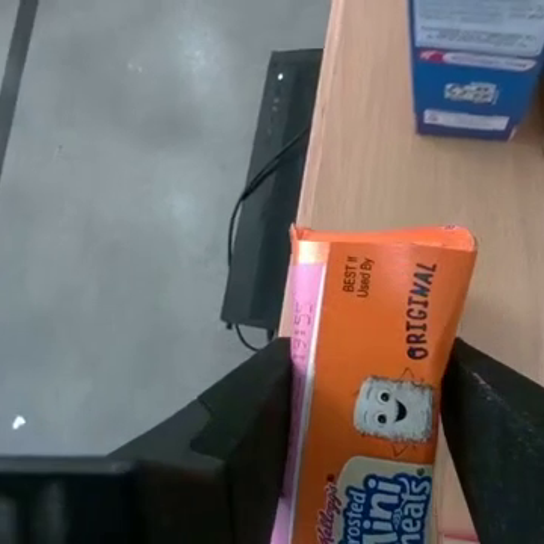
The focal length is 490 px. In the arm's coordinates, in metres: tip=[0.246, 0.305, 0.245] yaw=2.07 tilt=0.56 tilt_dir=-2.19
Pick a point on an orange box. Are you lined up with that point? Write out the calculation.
Orange box: at (372, 380)
Where the gripper would land: (371, 361)
Gap right in the picture ≈ 0.004 m
Gap up in the picture ≈ -0.002 m
Picture right, in the arm's axes = (cos(yaw), sin(yaw)) = (cos(2.07), sin(2.07)) = (-0.479, 0.878)
Picture up, in the arm's axes = (-sin(yaw), cos(yaw)) = (-0.878, -0.479)
Move = gap right * picture right + gap up * picture up = 0.004 * (-0.479, 0.878) + (-0.002) * (-0.878, -0.479) = (0.000, 0.004) m
New position = tip + move = (0.246, 0.305) + (0.000, 0.004) = (0.246, 0.309) m
Distance to move = sqrt(0.000^2 + 0.004^2) = 0.004 m
Lined up (within 0.02 m)? 0.004 < 0.02, so yes
